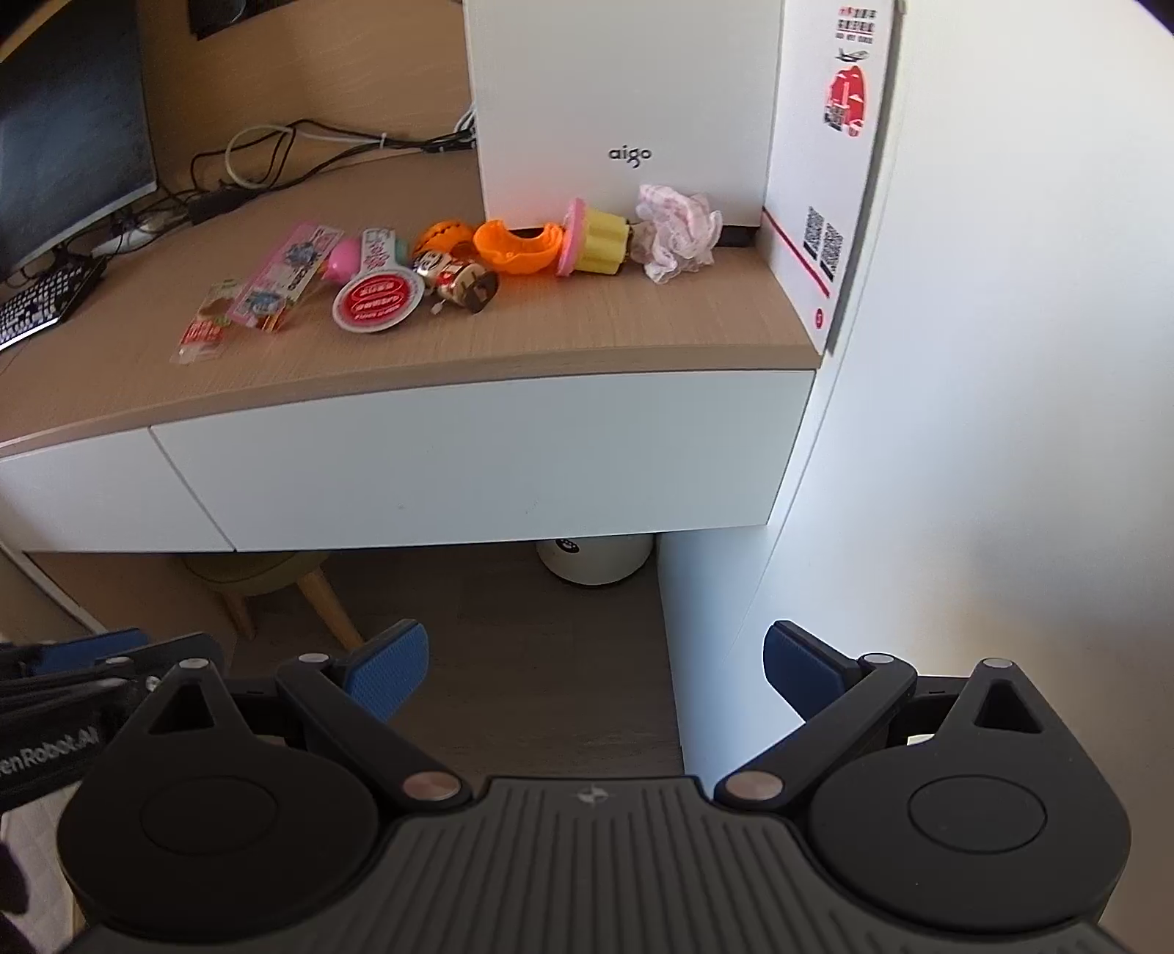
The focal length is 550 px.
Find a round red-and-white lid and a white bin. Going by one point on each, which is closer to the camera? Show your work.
Round red-and-white lid: pixel (378, 299), depth ~ 32.0 cm
White bin: pixel (595, 562), depth ~ 103.6 cm
Compare the depths: 32.0 < 103.6
Answer: round red-and-white lid
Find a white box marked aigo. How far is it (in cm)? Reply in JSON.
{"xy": [624, 111], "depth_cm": 30.9}
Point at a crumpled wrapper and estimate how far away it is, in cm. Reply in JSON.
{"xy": [679, 228], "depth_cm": 33.5}
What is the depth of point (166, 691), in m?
0.066
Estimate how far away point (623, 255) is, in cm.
34.1
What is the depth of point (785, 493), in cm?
39.5
